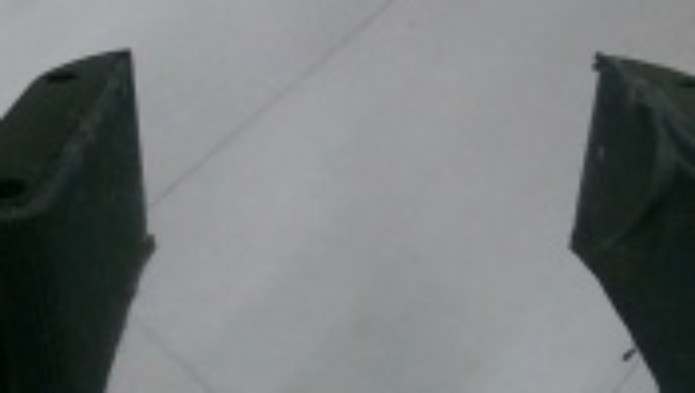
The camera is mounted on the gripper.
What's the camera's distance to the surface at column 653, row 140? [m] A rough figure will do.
~0.10 m
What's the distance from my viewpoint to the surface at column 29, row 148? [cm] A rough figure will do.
~8 cm
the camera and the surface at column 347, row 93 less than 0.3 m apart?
yes
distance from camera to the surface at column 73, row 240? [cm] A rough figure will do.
~8 cm
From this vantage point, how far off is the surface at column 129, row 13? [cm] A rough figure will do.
~20 cm
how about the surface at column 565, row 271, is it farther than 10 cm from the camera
yes
